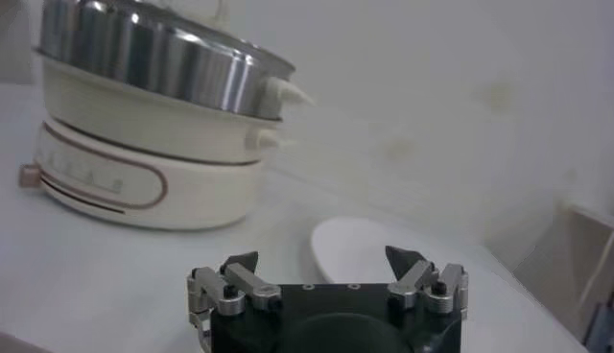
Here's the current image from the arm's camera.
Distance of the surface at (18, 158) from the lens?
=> 420mm.
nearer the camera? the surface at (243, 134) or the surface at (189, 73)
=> The surface at (189, 73).
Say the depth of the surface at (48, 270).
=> 257mm.
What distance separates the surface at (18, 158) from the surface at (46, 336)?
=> 334mm.
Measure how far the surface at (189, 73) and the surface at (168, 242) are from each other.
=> 182mm.
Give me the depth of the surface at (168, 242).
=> 349mm.
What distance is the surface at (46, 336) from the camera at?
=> 205mm.
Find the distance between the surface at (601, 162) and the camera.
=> 711mm.
